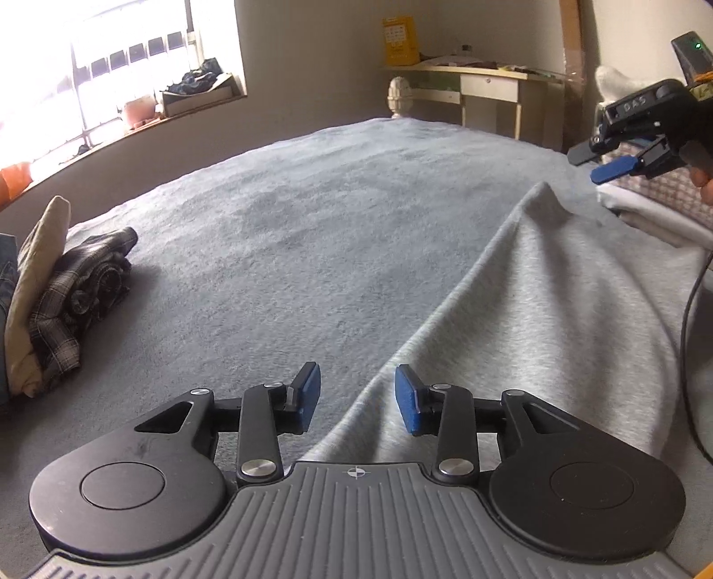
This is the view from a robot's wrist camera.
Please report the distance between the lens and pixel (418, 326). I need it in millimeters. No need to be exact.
roughly 196 mm
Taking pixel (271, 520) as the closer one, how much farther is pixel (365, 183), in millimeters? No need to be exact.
roughly 312 mm
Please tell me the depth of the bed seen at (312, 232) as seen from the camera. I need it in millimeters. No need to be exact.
roughly 291 mm
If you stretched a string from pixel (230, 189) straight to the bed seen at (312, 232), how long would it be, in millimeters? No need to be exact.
roughly 181 mm
